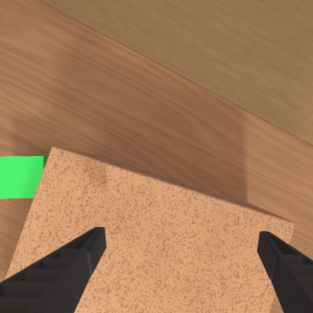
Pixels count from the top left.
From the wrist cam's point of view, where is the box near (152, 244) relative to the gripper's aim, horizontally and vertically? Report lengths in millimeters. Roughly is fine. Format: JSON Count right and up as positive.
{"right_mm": -18, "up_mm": -19}

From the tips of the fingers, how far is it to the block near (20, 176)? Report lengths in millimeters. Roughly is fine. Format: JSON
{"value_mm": 148}

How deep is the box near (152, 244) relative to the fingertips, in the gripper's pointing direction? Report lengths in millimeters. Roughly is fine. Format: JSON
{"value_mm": 19}

